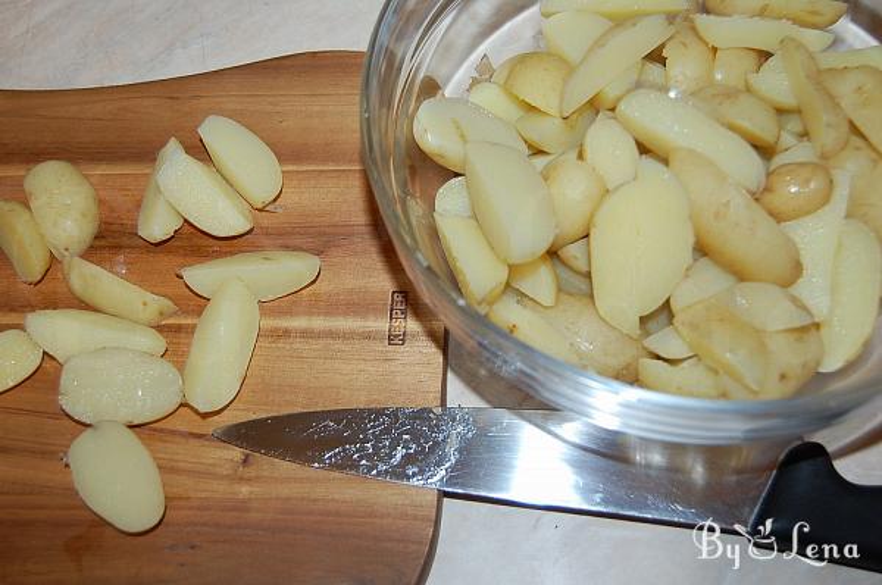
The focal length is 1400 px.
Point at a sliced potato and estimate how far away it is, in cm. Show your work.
Position in the image: (640, 247)
Edges: (619, 329), (660, 165)
Size in the image = √((660 − 619)² + (329 − 165)²) = 169 px
Physical size ≈ 5.7 cm
Depth = focal length × physical size ÷ size in the image = 1400 × 5.7 ÷ 169 = 47.2 cm
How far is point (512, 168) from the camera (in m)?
0.48
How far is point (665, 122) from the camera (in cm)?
48.4
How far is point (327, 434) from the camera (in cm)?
50.0
